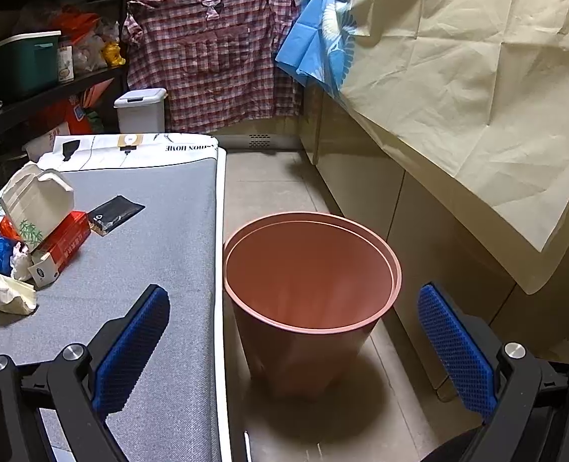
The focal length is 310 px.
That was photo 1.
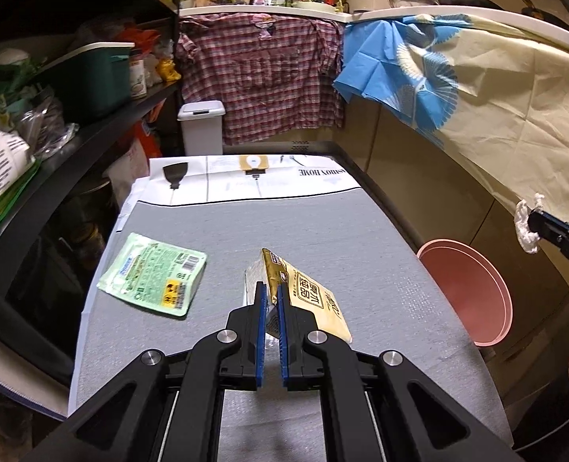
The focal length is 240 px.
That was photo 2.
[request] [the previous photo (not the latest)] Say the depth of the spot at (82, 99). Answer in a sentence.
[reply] The depth of the spot at (82, 99) is 87.6 centimeters.
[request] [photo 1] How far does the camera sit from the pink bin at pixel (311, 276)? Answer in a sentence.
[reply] The pink bin at pixel (311, 276) has a depth from the camera of 56.5 centimeters.
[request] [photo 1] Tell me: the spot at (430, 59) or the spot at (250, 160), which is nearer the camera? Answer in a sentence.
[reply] Comparing the spot at (430, 59) and the spot at (250, 160), the smaller distance from the camera belongs to the spot at (430, 59).
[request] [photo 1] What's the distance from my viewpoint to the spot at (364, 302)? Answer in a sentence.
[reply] The depth at the spot at (364, 302) is 48.8 centimeters.
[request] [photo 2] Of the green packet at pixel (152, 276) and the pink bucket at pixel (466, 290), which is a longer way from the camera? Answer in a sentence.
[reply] Checking the green packet at pixel (152, 276) against the pink bucket at pixel (466, 290), the farther from the camera turns out to be the pink bucket.
